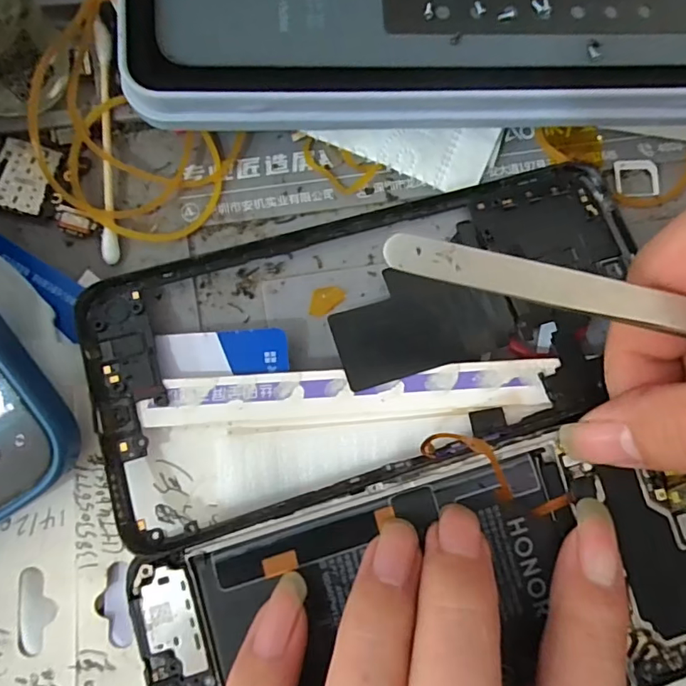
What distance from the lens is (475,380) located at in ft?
0.481

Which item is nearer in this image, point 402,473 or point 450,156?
point 402,473

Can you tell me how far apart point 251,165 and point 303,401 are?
78mm

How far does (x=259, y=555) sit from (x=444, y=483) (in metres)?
0.053

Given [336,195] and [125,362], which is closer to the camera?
[125,362]

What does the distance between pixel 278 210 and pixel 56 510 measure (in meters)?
0.107

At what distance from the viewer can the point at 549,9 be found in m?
0.145

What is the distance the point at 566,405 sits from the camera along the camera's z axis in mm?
146

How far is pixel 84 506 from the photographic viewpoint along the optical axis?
13.5 cm

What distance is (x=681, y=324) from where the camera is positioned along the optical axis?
11.3 centimetres

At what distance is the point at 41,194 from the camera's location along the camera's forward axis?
0.150 meters

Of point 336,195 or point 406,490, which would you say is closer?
point 406,490

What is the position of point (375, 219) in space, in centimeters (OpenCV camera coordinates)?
(1.0, -3.9, 15.6)

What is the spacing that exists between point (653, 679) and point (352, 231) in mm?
151

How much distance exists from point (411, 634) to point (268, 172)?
135 millimetres

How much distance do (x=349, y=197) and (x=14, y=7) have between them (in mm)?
101

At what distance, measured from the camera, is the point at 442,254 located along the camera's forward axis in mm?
116

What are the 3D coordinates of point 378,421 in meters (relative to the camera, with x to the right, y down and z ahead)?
(0.010, 0.023, 0.142)

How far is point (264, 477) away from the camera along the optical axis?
5.40 inches

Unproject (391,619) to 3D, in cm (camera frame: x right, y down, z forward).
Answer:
(1.1, 6.2, 11.1)

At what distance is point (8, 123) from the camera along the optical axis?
15.0 cm
